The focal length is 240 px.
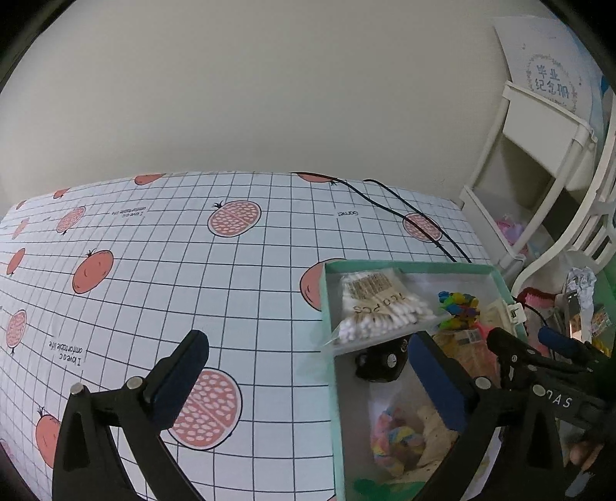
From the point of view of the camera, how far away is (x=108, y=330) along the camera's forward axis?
0.536 ft

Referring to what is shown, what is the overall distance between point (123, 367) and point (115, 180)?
1.204ft

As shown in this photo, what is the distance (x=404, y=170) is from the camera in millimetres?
420

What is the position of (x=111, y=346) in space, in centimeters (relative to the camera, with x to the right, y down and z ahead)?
(-18.3, 7.6, 15.5)

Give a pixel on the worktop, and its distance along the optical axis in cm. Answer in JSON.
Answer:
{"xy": [193, 270], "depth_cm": 22.1}

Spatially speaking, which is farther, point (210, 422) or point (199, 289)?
point (199, 289)

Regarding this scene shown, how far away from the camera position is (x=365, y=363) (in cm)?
16.5

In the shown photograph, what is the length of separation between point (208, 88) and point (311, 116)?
18.5cm

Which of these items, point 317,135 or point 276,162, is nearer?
point 317,135

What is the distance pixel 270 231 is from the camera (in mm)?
267

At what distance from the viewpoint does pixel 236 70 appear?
270mm

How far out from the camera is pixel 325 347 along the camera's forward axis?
16.0cm

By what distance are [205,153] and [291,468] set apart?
0.474 m

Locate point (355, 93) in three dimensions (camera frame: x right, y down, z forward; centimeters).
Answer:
(7.9, -28.4, 31.0)

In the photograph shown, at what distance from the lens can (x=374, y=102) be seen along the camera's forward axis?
0.321 meters

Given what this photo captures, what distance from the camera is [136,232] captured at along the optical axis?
245 millimetres

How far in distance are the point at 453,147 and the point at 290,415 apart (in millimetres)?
514

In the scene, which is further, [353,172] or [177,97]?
[353,172]
